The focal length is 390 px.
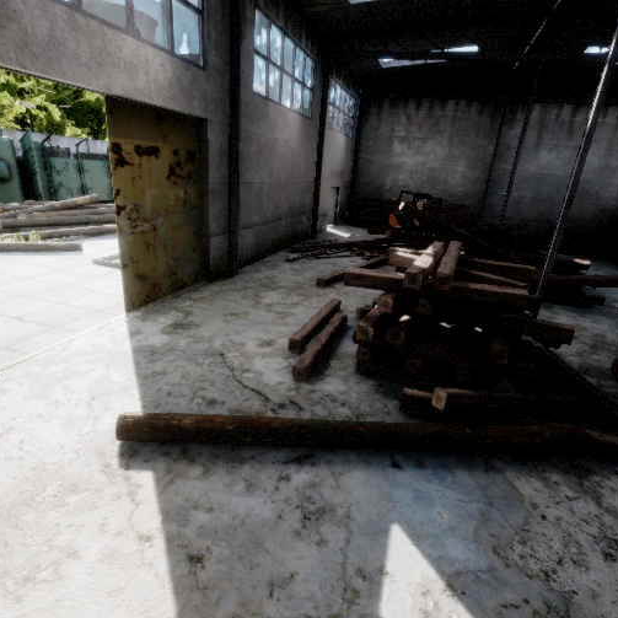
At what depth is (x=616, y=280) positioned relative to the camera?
10556mm

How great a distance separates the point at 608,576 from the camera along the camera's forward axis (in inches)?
128

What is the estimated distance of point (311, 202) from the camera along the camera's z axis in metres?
17.9

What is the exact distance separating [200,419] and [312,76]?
1526 cm

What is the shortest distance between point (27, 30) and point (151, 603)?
6.60 metres

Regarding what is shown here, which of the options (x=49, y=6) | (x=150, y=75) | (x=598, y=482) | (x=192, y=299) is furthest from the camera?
(x=192, y=299)

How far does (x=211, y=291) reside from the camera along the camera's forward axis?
9.77 metres

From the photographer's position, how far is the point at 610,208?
21.7m

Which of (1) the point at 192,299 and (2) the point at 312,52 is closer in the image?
(1) the point at 192,299

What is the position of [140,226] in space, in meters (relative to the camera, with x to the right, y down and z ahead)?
(-3.37, -1.63, 7.96)

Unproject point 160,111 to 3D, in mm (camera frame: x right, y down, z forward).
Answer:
(-2953, -3911, 7989)

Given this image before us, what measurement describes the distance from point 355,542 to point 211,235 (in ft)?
27.5

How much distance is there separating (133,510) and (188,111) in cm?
785

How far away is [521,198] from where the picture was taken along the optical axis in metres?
22.8

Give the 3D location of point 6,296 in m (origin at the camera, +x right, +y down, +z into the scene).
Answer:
(-6.60, -0.25, 8.63)

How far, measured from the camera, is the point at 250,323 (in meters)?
8.00

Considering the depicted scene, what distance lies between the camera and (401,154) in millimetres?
23998

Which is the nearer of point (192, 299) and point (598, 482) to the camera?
point (598, 482)

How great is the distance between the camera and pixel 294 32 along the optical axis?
1305 cm

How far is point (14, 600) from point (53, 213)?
15.6 m

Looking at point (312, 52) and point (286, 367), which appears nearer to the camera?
point (286, 367)

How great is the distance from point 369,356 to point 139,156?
5.74m

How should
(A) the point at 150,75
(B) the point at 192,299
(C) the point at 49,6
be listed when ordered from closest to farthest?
(C) the point at 49,6, (A) the point at 150,75, (B) the point at 192,299
